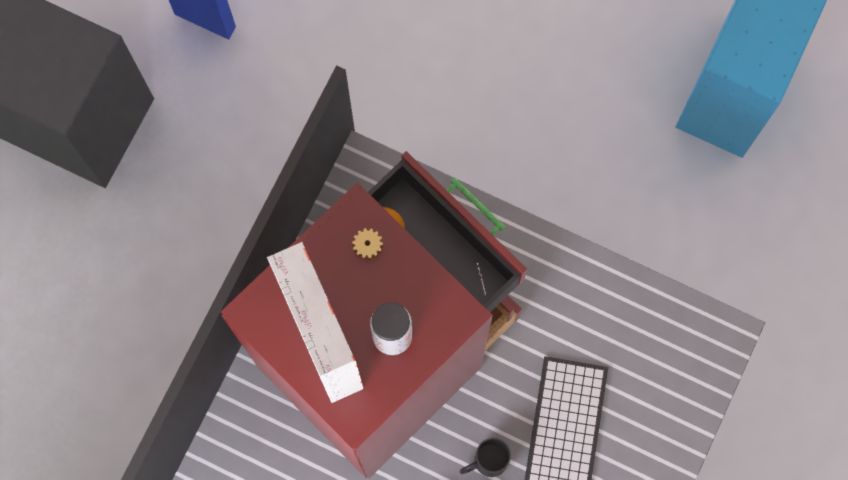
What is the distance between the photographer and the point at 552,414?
3.257 m

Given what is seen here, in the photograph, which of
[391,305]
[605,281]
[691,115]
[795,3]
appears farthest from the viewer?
[691,115]

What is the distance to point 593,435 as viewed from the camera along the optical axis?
325.0 centimetres

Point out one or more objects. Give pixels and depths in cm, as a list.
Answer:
- jar (391,328): 256.2 cm
- gear (365,239): 271.9 cm

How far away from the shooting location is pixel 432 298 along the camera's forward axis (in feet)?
8.914

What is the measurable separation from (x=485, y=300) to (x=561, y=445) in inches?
21.10

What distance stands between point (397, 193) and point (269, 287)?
1.004 feet

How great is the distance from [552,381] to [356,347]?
68.9cm

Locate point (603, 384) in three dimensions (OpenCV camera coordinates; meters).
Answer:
(0.359, 0.289, 3.273)

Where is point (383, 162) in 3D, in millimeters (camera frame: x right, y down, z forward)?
(-84, -160, 3391)

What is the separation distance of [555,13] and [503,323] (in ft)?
4.348

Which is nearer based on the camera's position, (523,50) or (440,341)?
(440,341)

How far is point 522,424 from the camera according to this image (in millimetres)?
3269

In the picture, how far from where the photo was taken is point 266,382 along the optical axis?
3.289m

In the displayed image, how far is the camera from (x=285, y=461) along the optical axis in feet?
10.676

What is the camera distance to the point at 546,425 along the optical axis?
3252 mm

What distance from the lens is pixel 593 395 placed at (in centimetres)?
326.5

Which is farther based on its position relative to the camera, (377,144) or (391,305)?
(377,144)
